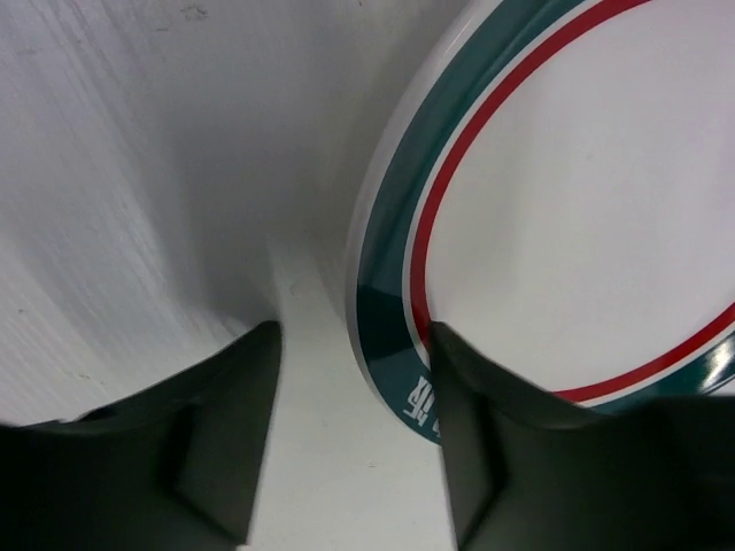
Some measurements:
From where the camera sits, does the spot at pixel (204, 44) lie nearer than the spot at pixel (370, 323)? Write 1 for yes and 0 for no.
1
the spot at pixel (467, 417) vs the spot at pixel (690, 55), which is further away
The spot at pixel (690, 55)
dist the spot at pixel (116, 278) to the spot at pixel (370, 323) (cm)?
7.1 centimeters
